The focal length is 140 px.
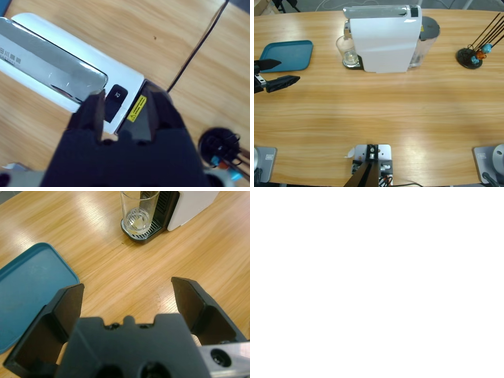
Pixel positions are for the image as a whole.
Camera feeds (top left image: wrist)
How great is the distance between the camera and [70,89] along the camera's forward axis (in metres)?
0.177

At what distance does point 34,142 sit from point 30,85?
0.294m

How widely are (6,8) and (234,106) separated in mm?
691

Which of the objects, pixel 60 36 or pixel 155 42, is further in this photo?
pixel 155 42

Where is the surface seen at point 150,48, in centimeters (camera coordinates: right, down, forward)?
(7.1, -12.2, 39.2)

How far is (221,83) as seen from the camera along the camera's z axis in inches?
15.30

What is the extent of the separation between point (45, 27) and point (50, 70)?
0.063 meters

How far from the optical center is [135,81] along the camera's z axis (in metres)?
0.183

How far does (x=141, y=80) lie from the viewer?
19.1 centimetres

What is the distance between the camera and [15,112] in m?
0.404

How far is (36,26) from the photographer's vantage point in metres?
0.187

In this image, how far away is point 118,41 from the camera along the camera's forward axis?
0.394 meters

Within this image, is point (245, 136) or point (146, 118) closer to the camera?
point (146, 118)

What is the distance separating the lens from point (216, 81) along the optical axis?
389 mm

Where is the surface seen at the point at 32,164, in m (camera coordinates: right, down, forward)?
(-0.270, 0.207, 0.407)

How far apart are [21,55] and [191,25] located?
1.299 feet

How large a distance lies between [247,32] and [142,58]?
0.963 feet

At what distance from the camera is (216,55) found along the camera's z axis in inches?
15.25

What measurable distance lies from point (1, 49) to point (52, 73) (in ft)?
0.228

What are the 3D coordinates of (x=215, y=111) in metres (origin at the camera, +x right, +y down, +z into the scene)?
(0.248, 0.050, 0.391)
